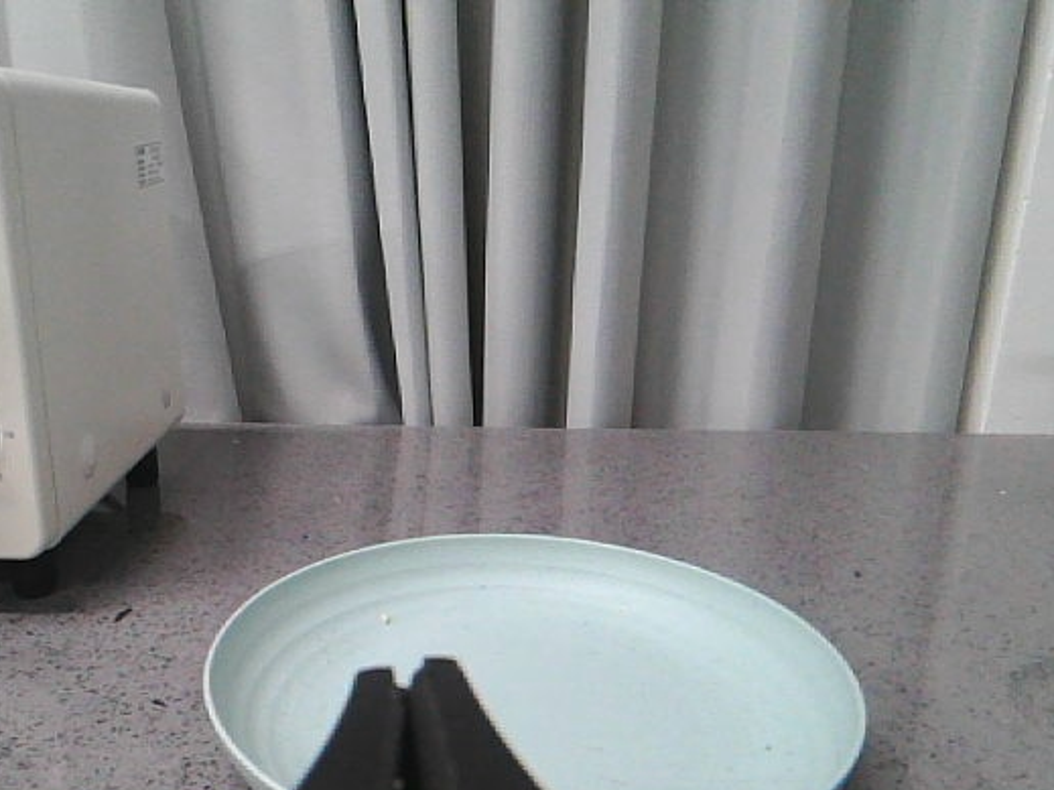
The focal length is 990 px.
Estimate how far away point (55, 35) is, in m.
0.610
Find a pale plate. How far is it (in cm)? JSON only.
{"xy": [681, 711], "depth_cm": 32.2}
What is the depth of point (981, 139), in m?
0.611
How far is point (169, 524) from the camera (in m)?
0.492
